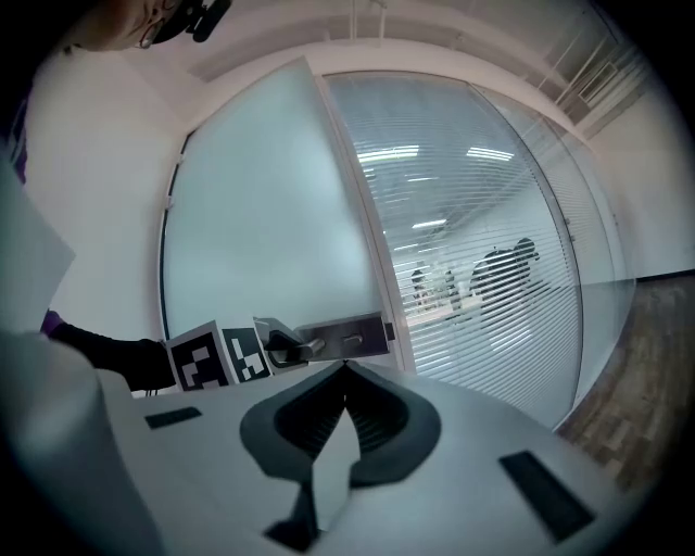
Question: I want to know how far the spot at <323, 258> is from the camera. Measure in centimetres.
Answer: around 47.0 centimetres

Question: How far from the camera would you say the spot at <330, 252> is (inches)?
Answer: around 18.6 inches

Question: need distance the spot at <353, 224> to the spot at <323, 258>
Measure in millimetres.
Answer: around 139 millimetres

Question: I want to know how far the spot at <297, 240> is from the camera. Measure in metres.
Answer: around 0.479 metres

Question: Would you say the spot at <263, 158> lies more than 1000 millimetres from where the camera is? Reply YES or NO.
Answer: NO

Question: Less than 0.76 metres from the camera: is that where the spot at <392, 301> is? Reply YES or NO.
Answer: YES

